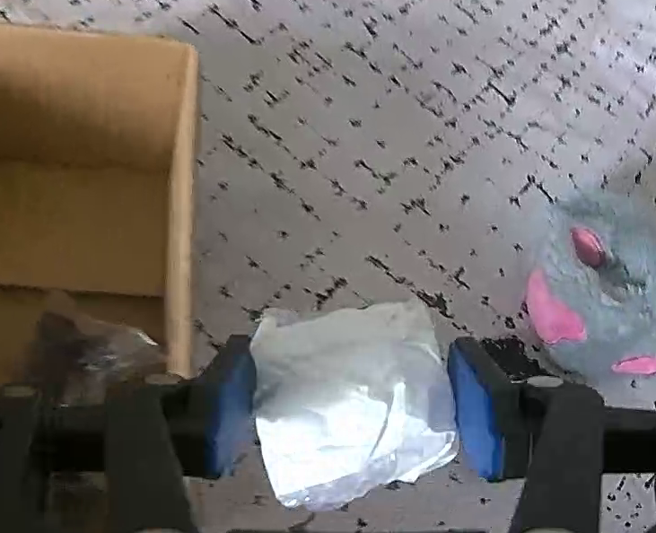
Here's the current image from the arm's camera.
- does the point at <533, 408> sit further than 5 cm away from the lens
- Yes
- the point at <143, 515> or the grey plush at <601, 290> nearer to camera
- The point at <143, 515>
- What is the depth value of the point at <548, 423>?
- 8.8 cm
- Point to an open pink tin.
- Not in this picture
